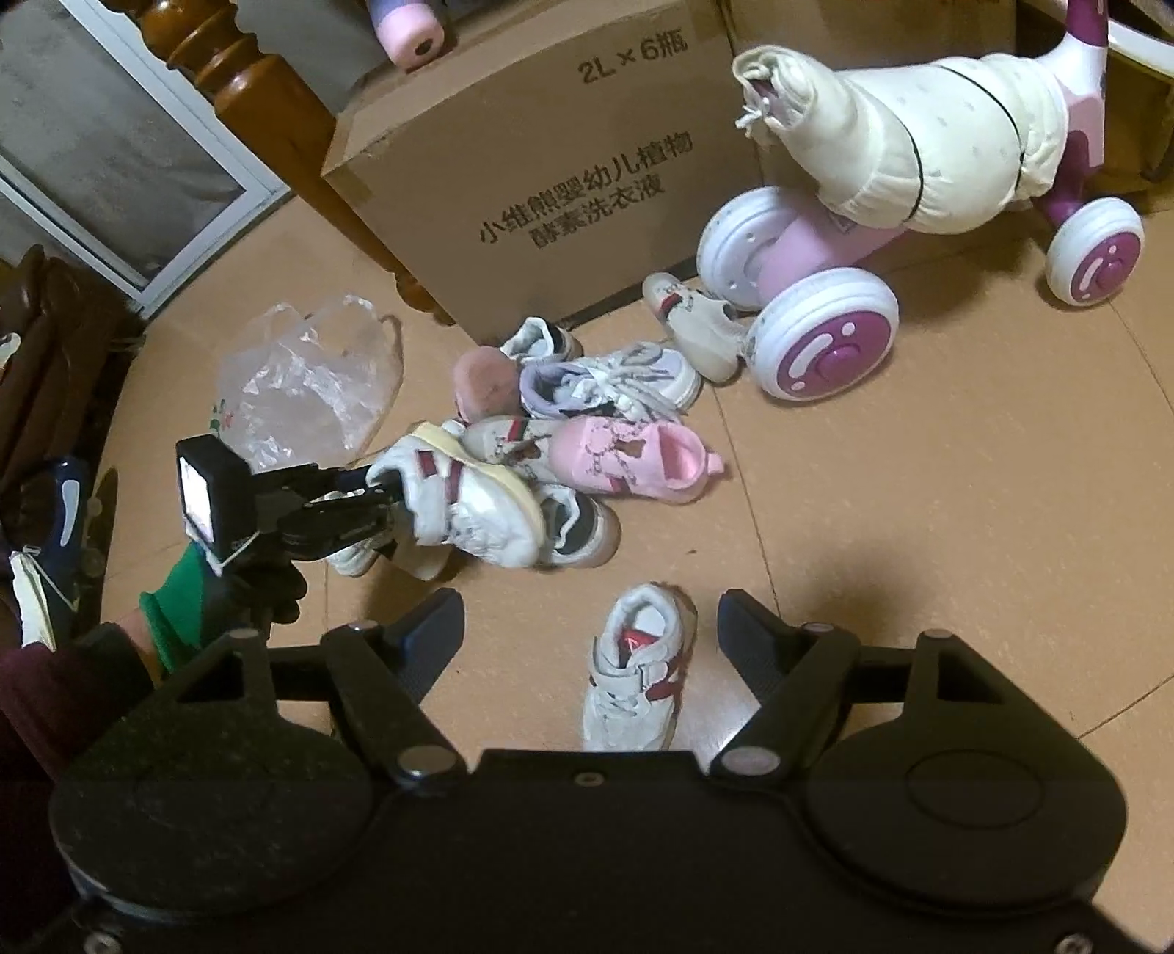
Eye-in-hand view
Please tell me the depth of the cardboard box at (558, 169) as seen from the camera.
42 cm
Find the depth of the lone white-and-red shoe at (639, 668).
38 cm
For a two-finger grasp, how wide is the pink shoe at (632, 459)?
6 cm
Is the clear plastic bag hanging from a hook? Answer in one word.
No
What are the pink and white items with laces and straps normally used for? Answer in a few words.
Wearing on the feet
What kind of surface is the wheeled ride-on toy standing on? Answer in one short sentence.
It is standing on a tan tiled floor.
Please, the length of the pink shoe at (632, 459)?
15 cm
